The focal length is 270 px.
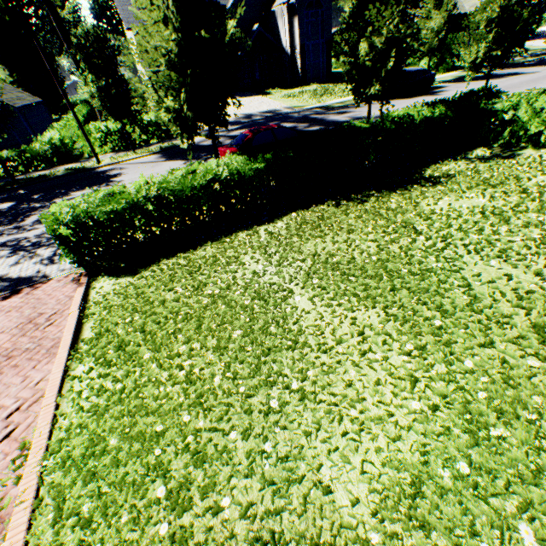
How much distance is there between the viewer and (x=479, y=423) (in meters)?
2.50

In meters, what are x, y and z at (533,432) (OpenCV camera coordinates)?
(2.23, 1.36, 2.34)

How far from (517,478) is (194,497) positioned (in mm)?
2692

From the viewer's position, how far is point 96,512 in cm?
267

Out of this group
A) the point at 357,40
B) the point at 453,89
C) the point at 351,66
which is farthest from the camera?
the point at 453,89

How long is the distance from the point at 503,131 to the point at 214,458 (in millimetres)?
14027

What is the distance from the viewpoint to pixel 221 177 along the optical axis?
7.61 m

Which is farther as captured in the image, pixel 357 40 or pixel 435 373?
pixel 357 40

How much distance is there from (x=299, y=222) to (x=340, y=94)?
26.3 metres

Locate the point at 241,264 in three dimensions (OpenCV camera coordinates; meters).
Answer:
(-0.70, -0.18, 6.14)

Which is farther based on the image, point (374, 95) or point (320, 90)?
point (320, 90)

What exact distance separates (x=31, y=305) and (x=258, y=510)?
281 inches

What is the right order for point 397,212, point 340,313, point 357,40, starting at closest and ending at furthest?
point 340,313 → point 397,212 → point 357,40

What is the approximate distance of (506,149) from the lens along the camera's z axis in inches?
380

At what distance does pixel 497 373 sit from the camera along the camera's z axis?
288cm

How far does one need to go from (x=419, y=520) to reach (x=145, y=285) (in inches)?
239

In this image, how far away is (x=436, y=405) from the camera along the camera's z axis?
2.75 meters

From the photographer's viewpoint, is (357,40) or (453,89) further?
(453,89)

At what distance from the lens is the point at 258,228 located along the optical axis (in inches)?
304

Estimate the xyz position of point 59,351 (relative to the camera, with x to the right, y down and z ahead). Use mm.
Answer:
(-3755, 1387, 4797)

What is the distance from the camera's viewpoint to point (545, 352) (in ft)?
9.58

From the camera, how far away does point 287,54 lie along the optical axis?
1203 inches

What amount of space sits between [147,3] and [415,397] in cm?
949
